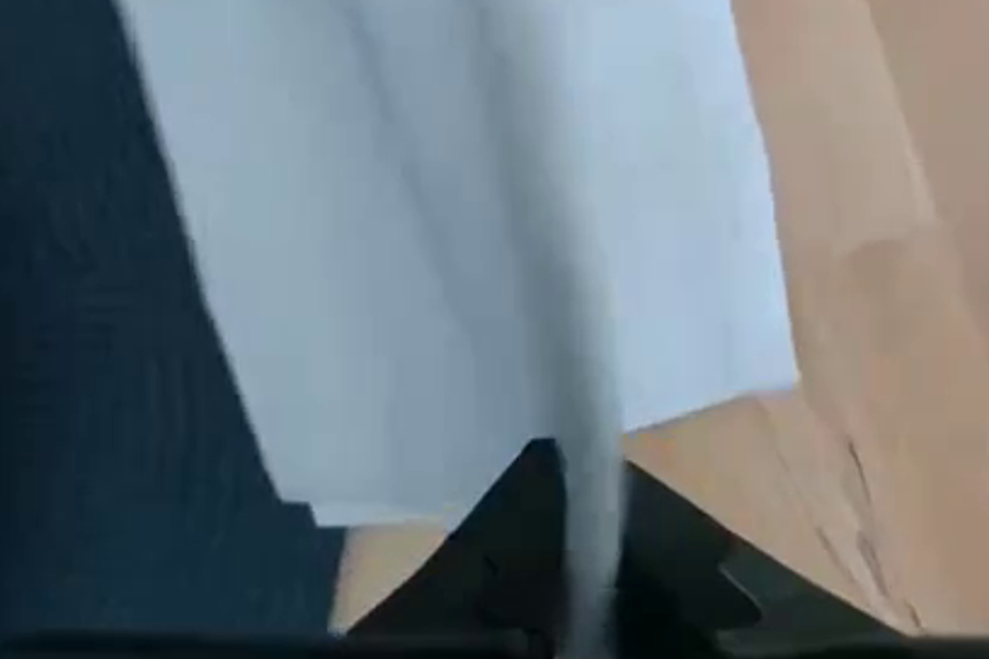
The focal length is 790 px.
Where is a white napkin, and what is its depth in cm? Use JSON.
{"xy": [410, 59], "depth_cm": 16.7}
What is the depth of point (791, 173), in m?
0.191
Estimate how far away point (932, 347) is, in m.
0.201
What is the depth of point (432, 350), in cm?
17.4
